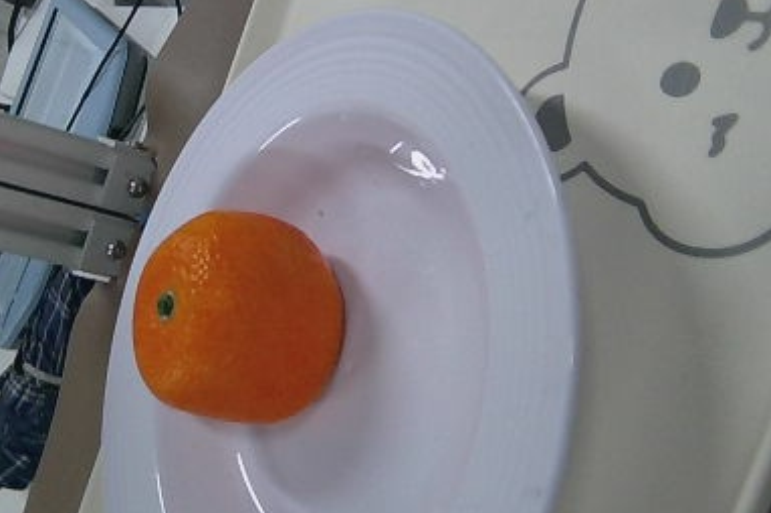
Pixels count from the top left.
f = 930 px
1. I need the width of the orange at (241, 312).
7.0 cm
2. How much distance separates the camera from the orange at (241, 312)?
28.9 cm
